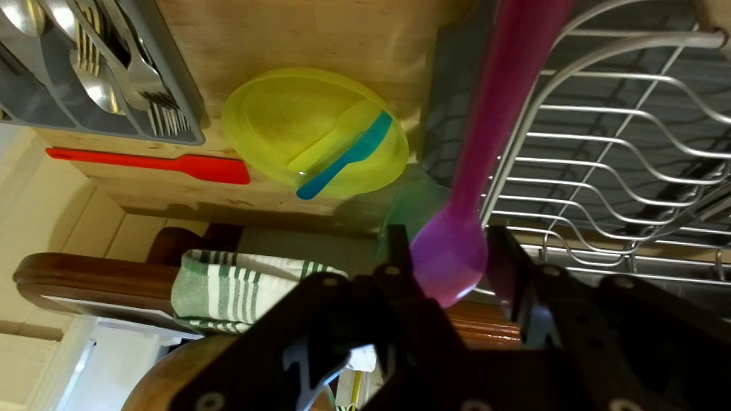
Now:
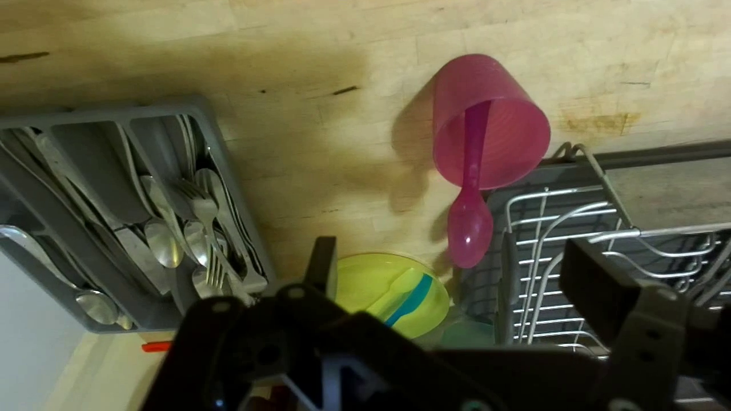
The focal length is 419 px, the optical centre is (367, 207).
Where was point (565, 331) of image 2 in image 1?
[541, 213]
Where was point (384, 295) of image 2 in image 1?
[330, 132]
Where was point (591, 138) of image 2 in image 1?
out of view
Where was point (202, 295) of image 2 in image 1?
[85, 85]
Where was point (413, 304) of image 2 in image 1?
[364, 151]
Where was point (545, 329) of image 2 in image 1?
[515, 206]
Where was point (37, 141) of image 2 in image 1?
out of view
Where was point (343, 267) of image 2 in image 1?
[273, 82]
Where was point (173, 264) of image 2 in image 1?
[34, 30]
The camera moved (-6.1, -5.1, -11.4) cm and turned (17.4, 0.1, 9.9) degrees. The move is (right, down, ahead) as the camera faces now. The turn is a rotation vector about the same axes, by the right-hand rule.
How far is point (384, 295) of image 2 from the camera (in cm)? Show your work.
Same point in image 1: (330, 132)
Lens distortion: small
Without the rotation = (330, 132) rotated by (-17.4, -0.1, -9.9) degrees = (328, 267)
Parallax in x = 328 - 384 = -56 px
Pixels from centre = 328 - 367 = -39 px
Depth = (focal length * move right - pixels from centre * move ahead) / parallax = (419 * (-6.1) - (-39) * (-11.4)) / (-56) = (-2555.9 - 444.6) / (-56) = -3000.5 / (-56) = 53.6 cm
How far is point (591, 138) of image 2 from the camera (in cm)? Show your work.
Same point in image 1: out of view, so can't triangulate
Depth ≈ 37.5 cm
